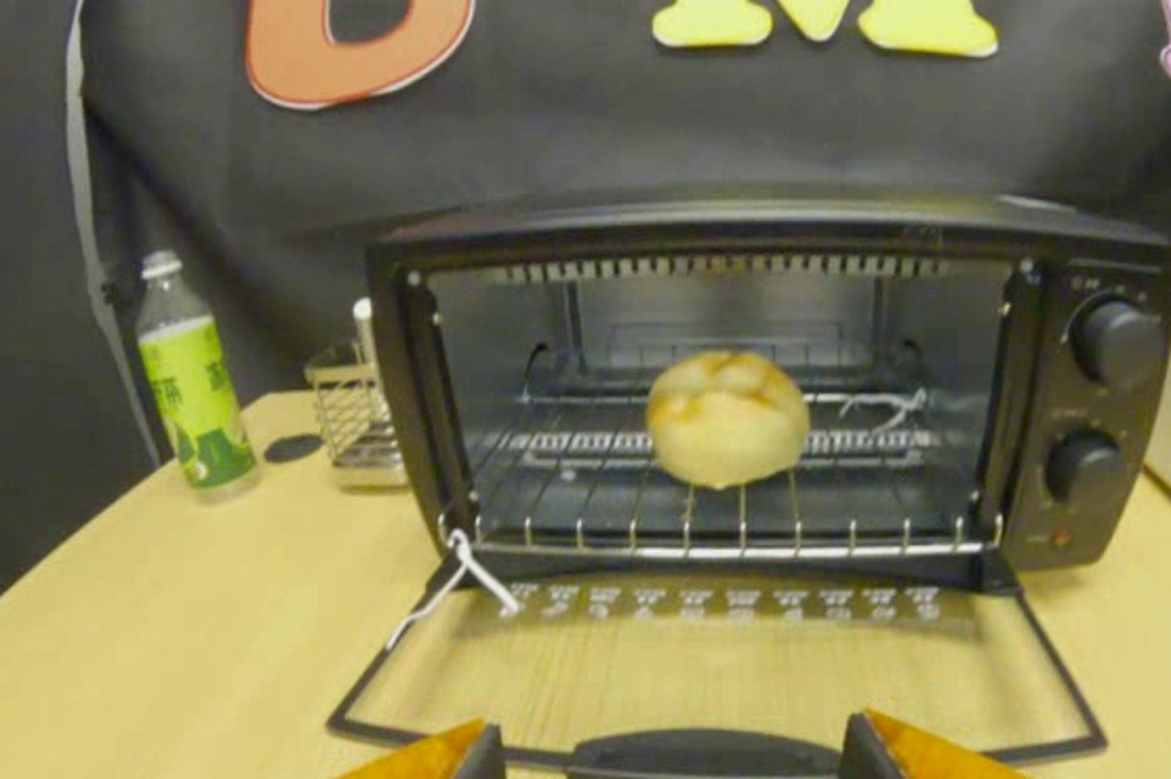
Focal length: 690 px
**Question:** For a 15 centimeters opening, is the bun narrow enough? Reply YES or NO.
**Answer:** YES

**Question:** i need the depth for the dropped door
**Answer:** 26 centimeters

